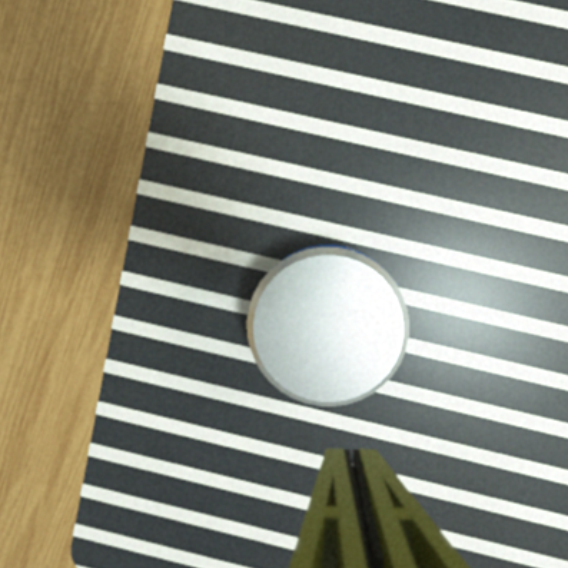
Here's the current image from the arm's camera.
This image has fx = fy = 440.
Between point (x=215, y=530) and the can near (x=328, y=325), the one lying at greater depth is point (x=215, y=530).
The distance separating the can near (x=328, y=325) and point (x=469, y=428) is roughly 12 cm.
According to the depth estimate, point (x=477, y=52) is 24 cm from the camera.
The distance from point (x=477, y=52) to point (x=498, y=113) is 4 cm.
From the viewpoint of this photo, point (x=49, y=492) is 29 cm away.
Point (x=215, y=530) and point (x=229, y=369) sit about 10 cm from each other.
